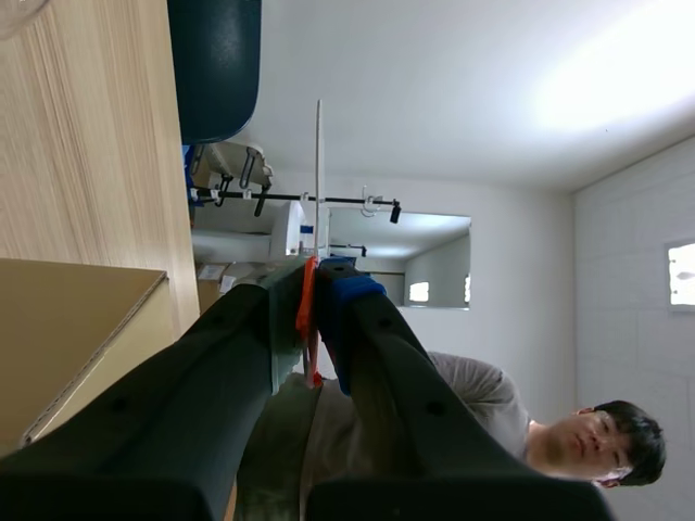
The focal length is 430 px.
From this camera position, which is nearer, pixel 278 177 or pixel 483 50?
pixel 483 50

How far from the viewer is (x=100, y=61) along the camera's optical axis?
1.030 feet

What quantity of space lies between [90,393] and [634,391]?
244.6 cm

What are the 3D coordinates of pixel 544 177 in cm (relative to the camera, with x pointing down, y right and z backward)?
(-45.3, 106.9, -237.0)

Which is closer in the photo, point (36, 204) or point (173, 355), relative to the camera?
point (173, 355)

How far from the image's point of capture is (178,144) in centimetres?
48.7

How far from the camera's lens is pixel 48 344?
5.61 inches

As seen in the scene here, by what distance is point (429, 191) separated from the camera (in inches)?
101.01

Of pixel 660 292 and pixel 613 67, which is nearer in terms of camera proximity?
pixel 613 67

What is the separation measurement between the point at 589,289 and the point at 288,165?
185.4cm

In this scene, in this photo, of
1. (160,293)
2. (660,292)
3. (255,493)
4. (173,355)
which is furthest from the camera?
(660,292)

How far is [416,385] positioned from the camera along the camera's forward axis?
2.69 inches

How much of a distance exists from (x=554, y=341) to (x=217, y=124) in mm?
2476

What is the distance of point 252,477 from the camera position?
3.423 ft

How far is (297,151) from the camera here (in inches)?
87.76

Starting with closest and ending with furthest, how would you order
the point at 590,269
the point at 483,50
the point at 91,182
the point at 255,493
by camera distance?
1. the point at 91,182
2. the point at 255,493
3. the point at 483,50
4. the point at 590,269

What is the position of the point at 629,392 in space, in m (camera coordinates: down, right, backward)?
(0.658, 1.348, -2.053)

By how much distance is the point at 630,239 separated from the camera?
2.10m

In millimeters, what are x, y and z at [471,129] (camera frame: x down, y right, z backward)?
(-570, 522, -1877)

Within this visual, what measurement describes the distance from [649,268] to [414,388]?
7.690 feet

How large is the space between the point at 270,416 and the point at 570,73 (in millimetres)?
1444

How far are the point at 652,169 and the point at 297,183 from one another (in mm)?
1823

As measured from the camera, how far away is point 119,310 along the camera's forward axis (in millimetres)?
165
